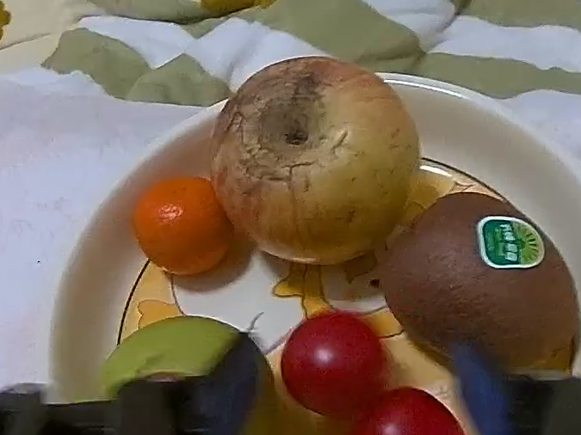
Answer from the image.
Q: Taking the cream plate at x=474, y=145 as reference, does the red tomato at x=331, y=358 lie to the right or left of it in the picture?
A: left
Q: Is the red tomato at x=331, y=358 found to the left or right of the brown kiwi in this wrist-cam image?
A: left
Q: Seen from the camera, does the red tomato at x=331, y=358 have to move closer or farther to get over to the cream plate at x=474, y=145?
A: farther
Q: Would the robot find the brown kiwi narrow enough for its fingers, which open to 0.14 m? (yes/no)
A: yes
